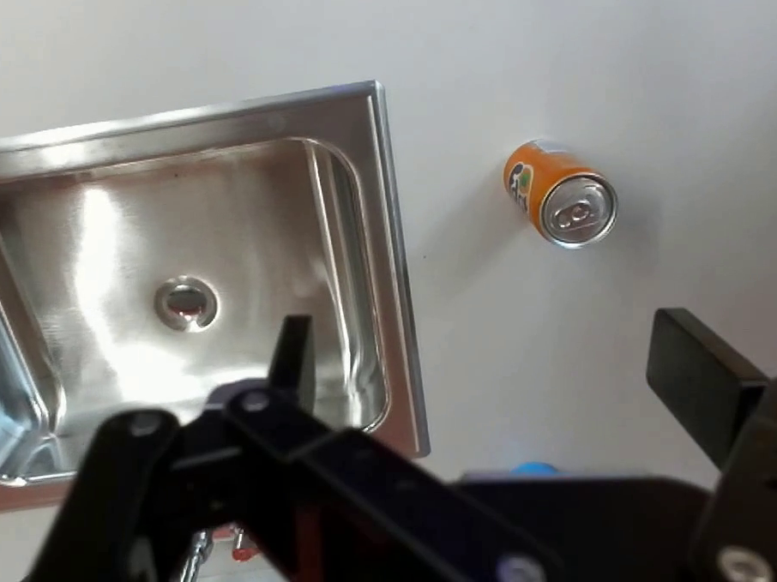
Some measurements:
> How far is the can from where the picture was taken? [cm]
42.0
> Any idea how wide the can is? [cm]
5.2
